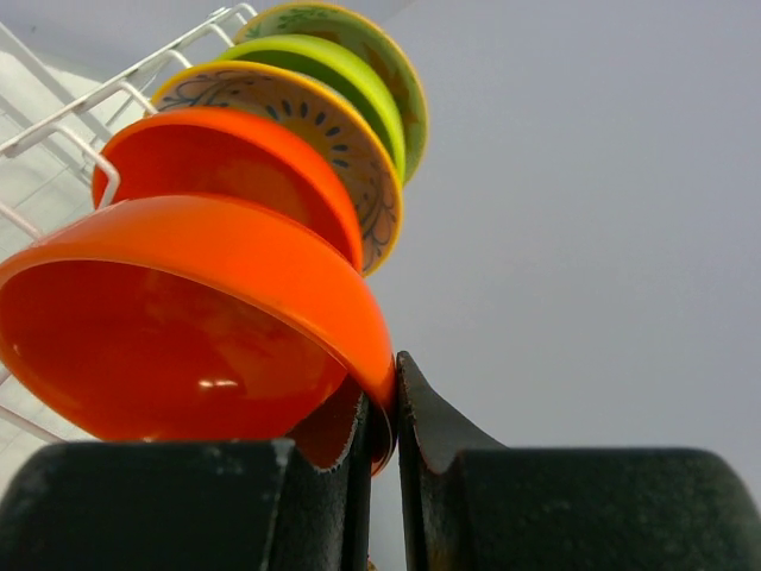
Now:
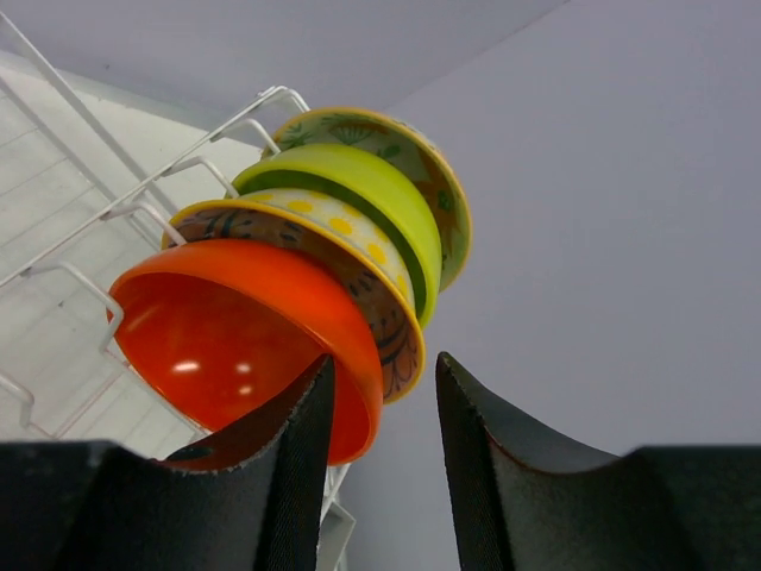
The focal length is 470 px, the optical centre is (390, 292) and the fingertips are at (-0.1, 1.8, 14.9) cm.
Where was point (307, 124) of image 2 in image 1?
[265, 26]
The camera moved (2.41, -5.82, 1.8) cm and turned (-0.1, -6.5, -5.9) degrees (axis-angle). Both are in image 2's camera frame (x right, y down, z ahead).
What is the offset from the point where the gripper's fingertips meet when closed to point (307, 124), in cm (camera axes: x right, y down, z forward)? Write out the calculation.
Match in image 1: (265, 26)
Lens distortion: small
Corrected for the turn = (265, 26) rotated by (0.1, 6.5, 5.9) degrees = (348, 22)
Parallax in y = 22 − 124 = -102 px
Pixels from centre = 22 − 292 = -270 px
Depth = (focal length × move down − pixels from centre × move ahead) / parallax = (470 × (-5.82) − (-270) × 1.8) / (-102) = (-2735.4 − (-486)) / (-102) = -2249.4 / (-102) = 22.1 cm
Right of the camera = (x − centre x) × depth / focal length = (307 − 390) × 22.1 / 470 = -3.9 cm
Down from the camera = (y − centre y) × depth / focal length = (124 − 292) × 22.1 / 470 = -7.9 cm
Offset = (right, down, depth) − fingertips = (-3.9, -7.9, 22.1) − (-0.1, 1.8, 14.9) = (-3.8, -9.7, 7.2) cm
Would the fingertips close on that exact spot? no
